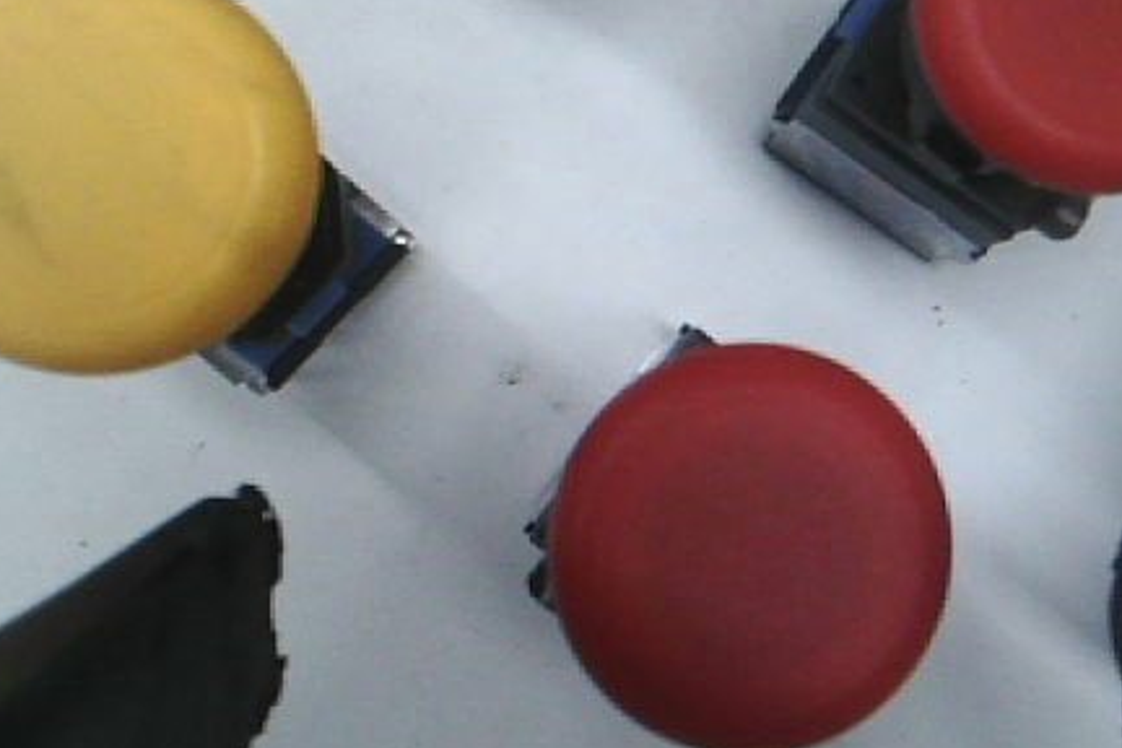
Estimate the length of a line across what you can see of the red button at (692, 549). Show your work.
Physical size ≈ 3.8 cm
Endpoints: (551, 549), (949, 549)
Size in the image = 949 − 551 = 398 px
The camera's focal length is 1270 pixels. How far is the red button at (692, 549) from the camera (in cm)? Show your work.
Depth = focal length × physical size / size in the image = 1270 × 3.8 / 398 = 12.1 cm
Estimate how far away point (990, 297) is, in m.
0.199
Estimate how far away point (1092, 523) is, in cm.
19.9
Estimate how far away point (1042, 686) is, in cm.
19.7
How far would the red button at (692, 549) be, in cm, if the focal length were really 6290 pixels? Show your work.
Depth = focal length × physical size / size in the image = 6290 × 3.8 / 398 = 60.1 cm
